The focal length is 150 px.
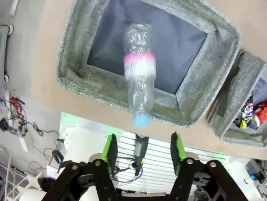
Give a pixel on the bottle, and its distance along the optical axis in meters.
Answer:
(139, 84), 0.249 meters

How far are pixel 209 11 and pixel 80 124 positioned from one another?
20.20 inches

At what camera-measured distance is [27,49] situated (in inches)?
43.14

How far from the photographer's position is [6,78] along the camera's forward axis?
45.33 inches

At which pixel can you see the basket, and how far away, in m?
[80,84], 0.279 m

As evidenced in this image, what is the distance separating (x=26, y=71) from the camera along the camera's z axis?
3.912 feet

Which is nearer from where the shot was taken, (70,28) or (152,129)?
(70,28)

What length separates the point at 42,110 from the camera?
1378 millimetres

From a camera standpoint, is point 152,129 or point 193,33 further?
point 152,129

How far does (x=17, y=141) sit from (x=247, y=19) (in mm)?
2438

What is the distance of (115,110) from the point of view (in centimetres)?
36.0

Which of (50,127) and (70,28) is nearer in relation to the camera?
(70,28)

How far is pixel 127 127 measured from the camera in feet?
1.258

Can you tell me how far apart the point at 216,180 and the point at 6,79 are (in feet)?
5.869

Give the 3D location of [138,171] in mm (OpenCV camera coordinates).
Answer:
(18, 321, 660)

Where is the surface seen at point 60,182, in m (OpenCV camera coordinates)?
(-0.049, 0.052, 0.082)

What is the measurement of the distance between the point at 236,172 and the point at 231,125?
0.471 meters

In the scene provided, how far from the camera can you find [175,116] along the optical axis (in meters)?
0.314

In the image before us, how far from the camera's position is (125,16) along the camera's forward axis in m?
0.257
